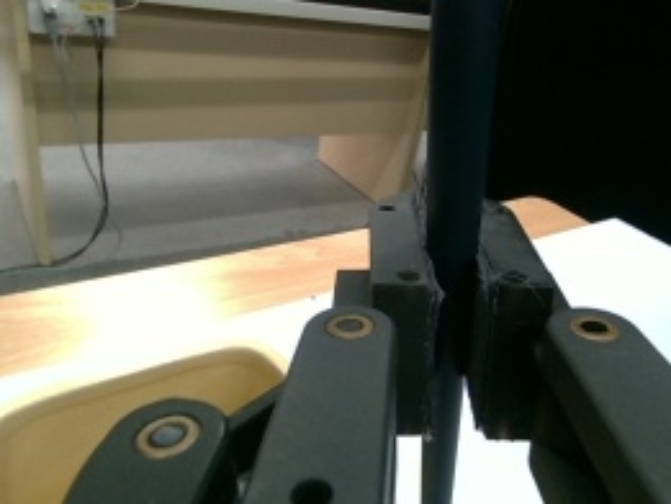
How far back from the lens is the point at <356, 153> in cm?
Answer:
219 cm
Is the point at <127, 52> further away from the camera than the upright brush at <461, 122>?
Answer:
yes
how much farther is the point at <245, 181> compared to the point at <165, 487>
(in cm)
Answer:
211 cm
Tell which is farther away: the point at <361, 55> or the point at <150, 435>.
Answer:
the point at <361, 55>
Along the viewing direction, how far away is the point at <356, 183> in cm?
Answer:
222 cm
